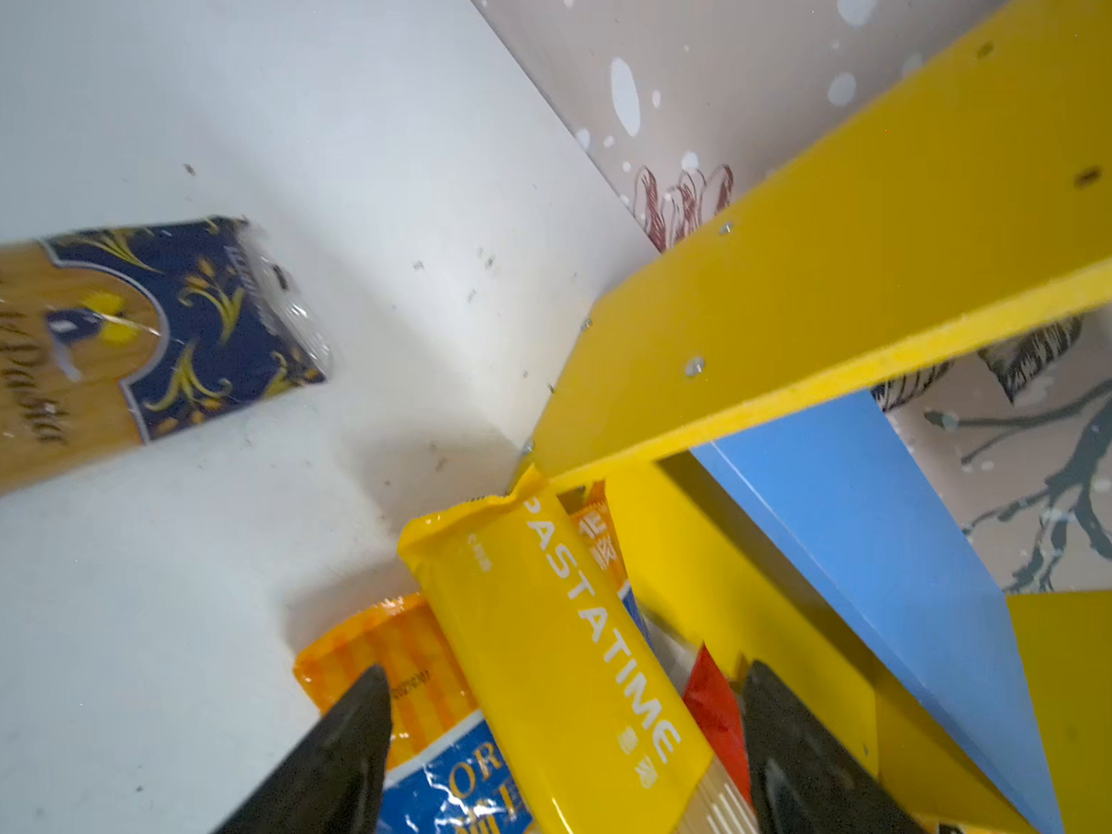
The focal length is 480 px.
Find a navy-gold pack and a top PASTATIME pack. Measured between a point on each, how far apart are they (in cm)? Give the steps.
Navy-gold pack: pixel (110, 344), depth: about 17.3 cm
Top PASTATIME pack: pixel (520, 600), depth: about 20.2 cm
Difference in the image plane: about 17.6 cm
Depth difference = 20.2 - 17.3 = 2.9 cm
Straight-line distance = sqrt(difference in the image plane^2 + depth difference^2) = sqrt(17.6^2 + 2.9^2) = 17.8 cm
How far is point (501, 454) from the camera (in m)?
0.31
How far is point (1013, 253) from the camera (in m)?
0.14
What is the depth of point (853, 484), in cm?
30.5
